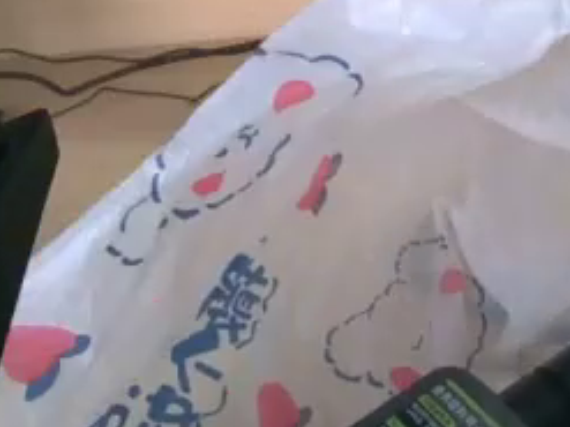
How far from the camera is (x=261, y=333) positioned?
0.249 metres

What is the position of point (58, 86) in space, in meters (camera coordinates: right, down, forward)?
(-0.194, -0.109, 0.648)

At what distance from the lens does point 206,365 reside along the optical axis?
9.61 inches

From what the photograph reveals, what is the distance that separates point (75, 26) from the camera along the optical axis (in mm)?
669

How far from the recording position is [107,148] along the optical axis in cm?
51.5

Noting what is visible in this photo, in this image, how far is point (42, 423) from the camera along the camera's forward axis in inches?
8.93

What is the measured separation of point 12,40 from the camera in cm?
74.3

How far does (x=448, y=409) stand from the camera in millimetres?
231

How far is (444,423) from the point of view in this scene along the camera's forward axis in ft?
0.747

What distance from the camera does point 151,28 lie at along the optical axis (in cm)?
61.7

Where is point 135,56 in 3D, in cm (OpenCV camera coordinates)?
(-12.6, -13.2, 63.2)

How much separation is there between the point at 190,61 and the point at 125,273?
383mm

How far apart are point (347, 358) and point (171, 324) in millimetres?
68

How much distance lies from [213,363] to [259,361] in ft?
0.055

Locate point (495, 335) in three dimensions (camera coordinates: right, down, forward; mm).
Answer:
(75, 44, 273)

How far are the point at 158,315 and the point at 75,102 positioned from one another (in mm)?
413
